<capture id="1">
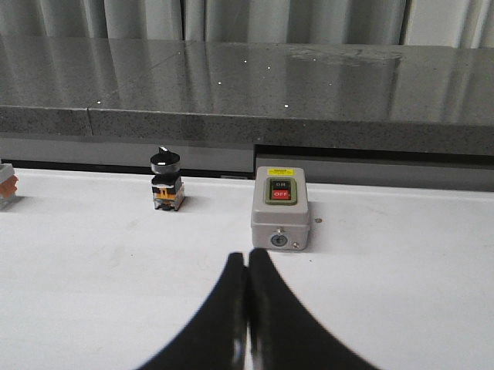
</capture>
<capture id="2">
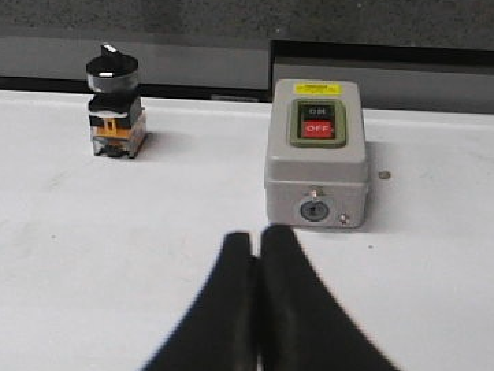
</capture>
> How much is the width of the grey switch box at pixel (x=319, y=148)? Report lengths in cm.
5.8
